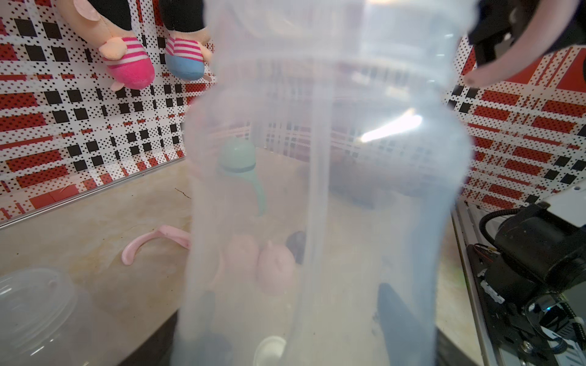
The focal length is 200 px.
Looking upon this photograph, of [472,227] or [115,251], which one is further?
[472,227]

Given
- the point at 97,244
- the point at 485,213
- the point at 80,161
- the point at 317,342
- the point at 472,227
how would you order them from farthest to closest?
the point at 485,213, the point at 472,227, the point at 80,161, the point at 97,244, the point at 317,342

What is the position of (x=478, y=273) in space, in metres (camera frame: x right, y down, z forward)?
(0.329, 0.157, 0.372)

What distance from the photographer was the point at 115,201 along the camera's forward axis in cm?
42.3

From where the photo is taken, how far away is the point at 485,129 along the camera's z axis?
515mm

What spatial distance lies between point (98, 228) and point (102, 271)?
104 millimetres

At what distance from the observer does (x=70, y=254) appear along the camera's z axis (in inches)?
12.31

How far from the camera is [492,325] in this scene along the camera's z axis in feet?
0.979

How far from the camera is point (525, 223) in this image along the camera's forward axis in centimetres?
28.9

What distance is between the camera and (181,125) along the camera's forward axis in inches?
24.74

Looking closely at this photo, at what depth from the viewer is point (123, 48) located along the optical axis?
1.166 ft

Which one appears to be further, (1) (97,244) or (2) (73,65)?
(2) (73,65)

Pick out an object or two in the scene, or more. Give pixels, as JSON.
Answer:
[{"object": "bottle", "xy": [316, 189]}]

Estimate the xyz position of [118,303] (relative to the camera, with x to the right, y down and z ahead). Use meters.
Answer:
(-0.227, 0.146, 0.263)

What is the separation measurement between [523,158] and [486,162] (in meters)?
0.069

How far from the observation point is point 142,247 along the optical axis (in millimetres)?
332

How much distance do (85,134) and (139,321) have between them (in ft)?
1.366

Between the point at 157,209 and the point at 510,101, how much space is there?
0.813 metres
